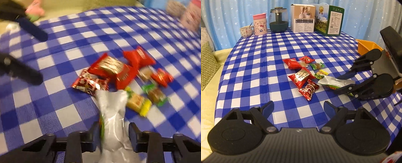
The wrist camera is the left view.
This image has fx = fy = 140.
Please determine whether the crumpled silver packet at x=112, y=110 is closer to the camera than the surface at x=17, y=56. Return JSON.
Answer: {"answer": true}
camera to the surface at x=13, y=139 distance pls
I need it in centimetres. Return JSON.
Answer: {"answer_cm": 12.6}
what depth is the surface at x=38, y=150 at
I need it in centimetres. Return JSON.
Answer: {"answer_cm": 7.3}
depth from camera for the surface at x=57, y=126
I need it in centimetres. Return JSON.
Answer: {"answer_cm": 14.7}
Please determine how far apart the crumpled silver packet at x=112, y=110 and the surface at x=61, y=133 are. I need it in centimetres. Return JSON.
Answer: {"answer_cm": 6.1}
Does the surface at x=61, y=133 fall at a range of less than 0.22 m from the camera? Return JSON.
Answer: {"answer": true}
